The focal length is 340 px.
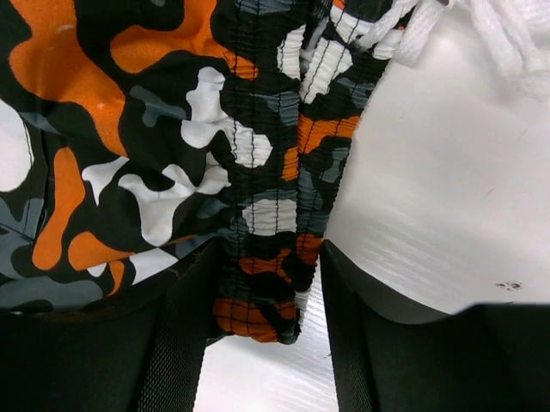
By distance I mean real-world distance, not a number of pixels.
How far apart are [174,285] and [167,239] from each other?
0.04 meters

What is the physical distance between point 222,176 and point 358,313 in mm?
78

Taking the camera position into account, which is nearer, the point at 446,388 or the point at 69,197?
the point at 446,388

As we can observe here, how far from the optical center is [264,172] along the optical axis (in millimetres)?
129

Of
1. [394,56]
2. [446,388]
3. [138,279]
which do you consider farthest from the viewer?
[138,279]

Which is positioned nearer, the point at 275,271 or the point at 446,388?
the point at 446,388

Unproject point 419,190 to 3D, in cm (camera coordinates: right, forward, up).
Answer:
(6.0, 14.3, 0.7)

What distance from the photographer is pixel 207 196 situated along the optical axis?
0.434 feet

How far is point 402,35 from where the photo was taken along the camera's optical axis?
119 millimetres

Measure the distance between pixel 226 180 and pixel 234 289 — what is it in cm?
4.7

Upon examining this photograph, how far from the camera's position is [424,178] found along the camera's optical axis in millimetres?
142

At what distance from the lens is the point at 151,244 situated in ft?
0.43

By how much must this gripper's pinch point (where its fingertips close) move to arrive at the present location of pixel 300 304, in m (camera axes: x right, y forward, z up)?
(0.015, 0.007, -0.027)

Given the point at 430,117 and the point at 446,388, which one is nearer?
the point at 446,388

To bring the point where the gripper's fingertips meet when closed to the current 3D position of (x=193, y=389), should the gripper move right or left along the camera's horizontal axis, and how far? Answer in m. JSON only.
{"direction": "left", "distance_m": 0.023}

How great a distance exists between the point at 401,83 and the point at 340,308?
9.2 centimetres

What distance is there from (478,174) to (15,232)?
0.691ft

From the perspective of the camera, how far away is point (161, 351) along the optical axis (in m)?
0.08

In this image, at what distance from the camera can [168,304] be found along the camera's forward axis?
8.5cm

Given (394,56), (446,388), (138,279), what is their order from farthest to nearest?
(138,279)
(394,56)
(446,388)

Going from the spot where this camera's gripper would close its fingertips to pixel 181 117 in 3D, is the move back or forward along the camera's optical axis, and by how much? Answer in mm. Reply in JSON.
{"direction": "back", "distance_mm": 26}

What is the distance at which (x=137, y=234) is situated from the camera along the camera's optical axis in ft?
0.42

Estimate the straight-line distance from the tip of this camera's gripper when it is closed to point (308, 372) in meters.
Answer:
0.08

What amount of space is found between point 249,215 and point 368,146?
0.06 metres

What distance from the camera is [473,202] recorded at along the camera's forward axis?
0.14m

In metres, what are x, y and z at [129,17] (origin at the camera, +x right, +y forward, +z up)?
(-0.051, 0.110, 0.063)

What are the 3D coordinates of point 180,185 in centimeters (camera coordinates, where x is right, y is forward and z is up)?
(-3.9, 12.8, 0.8)
